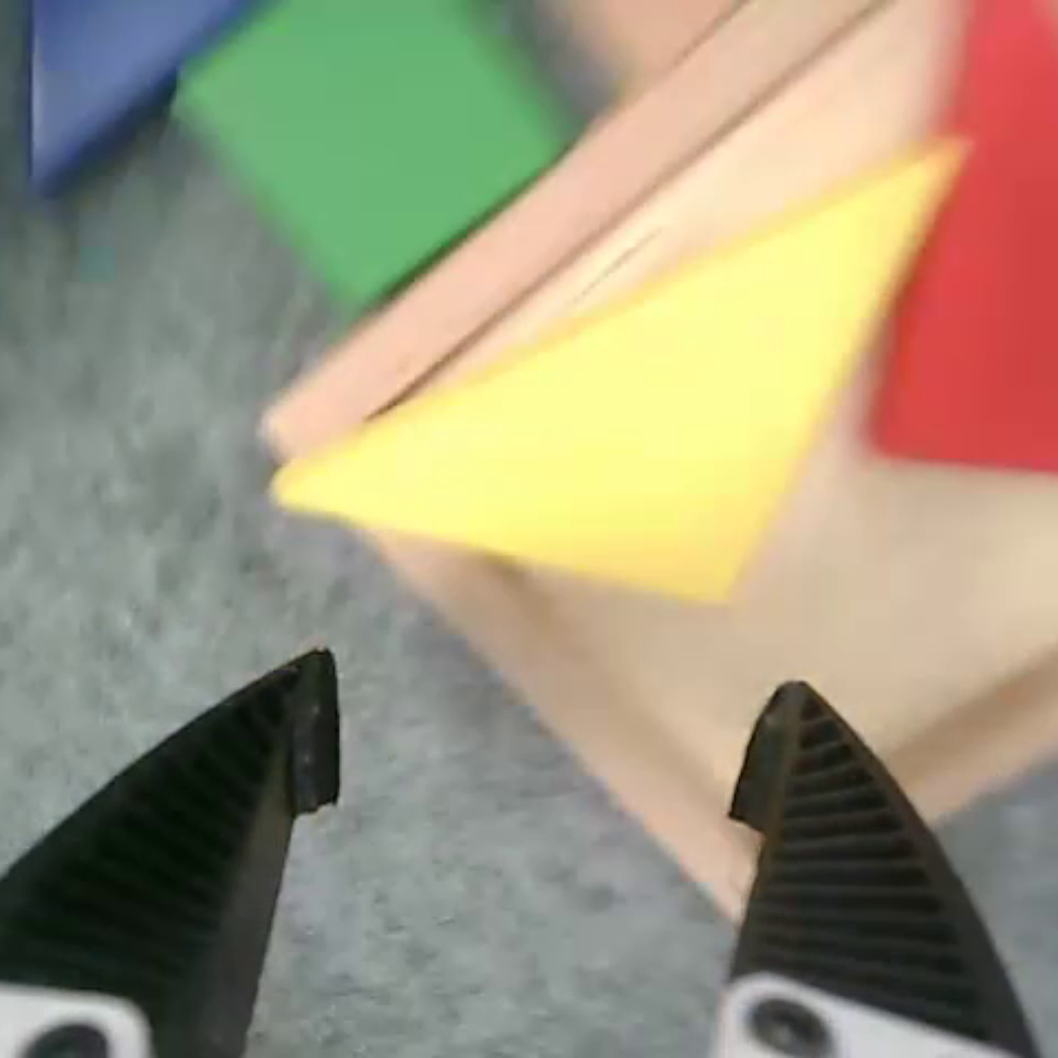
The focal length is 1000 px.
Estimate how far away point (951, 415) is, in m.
0.143
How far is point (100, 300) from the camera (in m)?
0.144
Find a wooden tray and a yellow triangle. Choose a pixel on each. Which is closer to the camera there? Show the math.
Wooden tray: pixel (929, 664), depth ≈ 16.7 cm
Yellow triangle: pixel (642, 422), depth ≈ 14.0 cm
Compare the depths: 14.0 < 16.7
Closer to the camera: yellow triangle
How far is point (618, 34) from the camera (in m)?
0.131
